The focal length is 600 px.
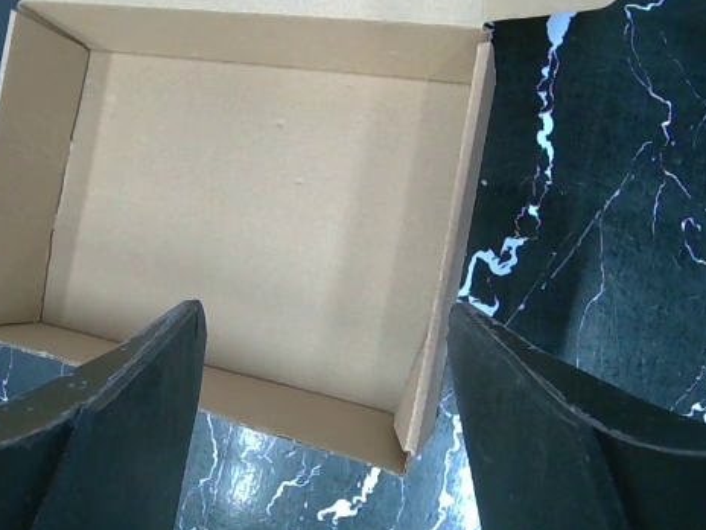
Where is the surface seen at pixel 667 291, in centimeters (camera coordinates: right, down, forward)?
(15.1, 1.3, 29.1)

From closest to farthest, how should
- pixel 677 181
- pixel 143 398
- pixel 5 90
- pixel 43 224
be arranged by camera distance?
pixel 143 398 < pixel 677 181 < pixel 5 90 < pixel 43 224

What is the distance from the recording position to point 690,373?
28.8 cm

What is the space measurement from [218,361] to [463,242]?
0.515 ft

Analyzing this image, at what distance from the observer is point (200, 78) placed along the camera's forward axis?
0.350 meters

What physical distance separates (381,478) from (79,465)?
0.884 feet

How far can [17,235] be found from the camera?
1.128 feet

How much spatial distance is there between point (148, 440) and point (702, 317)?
0.893 ft

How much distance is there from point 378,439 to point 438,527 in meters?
0.068

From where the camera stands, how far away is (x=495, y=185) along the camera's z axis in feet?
1.018

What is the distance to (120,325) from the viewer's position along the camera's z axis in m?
0.361

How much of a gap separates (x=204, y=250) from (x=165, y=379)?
0.793ft

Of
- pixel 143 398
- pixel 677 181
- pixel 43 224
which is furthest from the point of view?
pixel 43 224

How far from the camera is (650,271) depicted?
0.959 ft

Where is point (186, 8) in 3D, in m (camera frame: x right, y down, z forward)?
(-0.083, -0.127, 0.287)

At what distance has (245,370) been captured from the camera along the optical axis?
0.341 metres

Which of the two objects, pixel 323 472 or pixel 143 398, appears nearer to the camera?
pixel 143 398

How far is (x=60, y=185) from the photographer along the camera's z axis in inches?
14.53

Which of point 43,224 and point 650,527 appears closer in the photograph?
point 650,527

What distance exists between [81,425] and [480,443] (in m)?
0.076

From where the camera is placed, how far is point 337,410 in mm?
315

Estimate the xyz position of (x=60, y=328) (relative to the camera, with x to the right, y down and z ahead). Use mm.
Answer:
(-186, 40, 371)

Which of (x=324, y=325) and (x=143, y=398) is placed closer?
(x=143, y=398)
